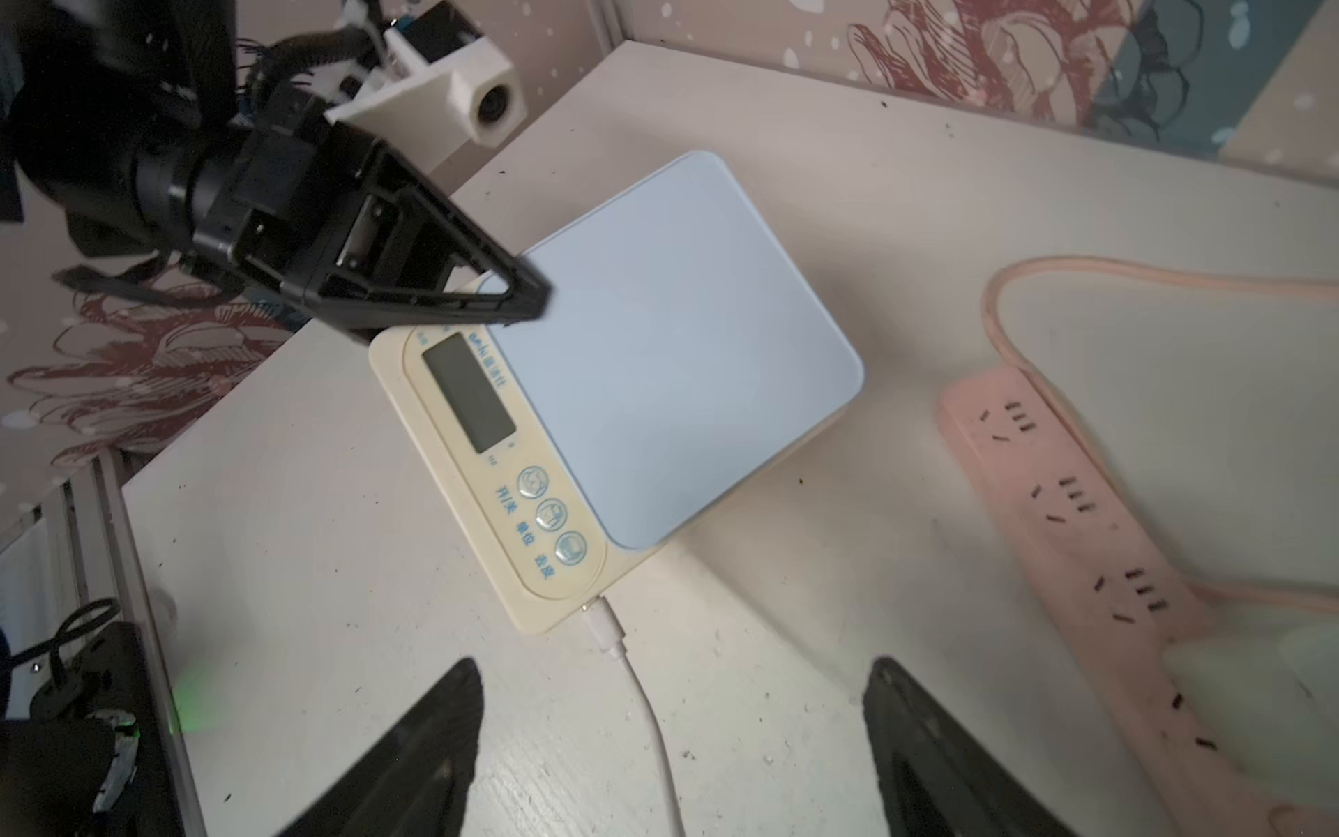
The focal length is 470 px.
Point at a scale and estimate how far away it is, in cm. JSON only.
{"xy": [593, 420], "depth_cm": 19.0}
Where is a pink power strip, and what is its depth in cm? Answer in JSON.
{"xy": [1123, 605], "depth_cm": 19.7}
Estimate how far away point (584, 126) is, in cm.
53.2
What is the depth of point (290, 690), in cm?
30.3
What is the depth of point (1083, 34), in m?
0.355
